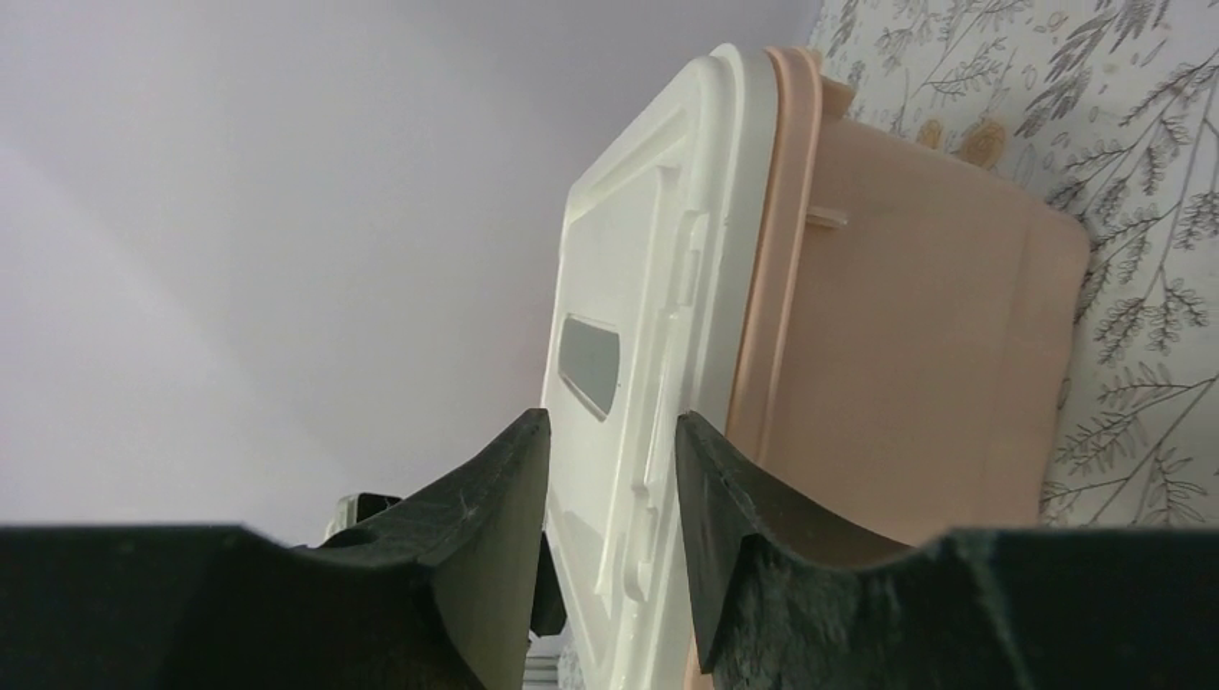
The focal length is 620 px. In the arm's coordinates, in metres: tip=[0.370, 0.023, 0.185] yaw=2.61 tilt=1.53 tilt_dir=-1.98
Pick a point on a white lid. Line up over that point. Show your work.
White lid: at (661, 222)
Spot straight below the gripper: (1173, 496)
Error right in the image ≈ -0.002 m
Error up in the image ≈ 0.075 m
Image right, in the arm's axes = (cos(yaw), sin(yaw)) = (cos(2.61), sin(2.61)) = (-0.862, 0.507)
Image up, in the arm's axes = (-sin(yaw), cos(yaw)) = (-0.507, -0.862)
Move = error right * image right + error up * image up = -0.002 * (-0.862, 0.507) + 0.075 * (-0.507, -0.862) = (-0.036, -0.066) m
Goal = tip + move = (0.370, 0.023) + (-0.036, -0.066) = (0.334, -0.043) m
Distance to move = sqrt((-0.036)^2 + (-0.066)^2) = 0.075 m
Already lined up (within 0.02 m)? 0.075 >= 0.02, so no
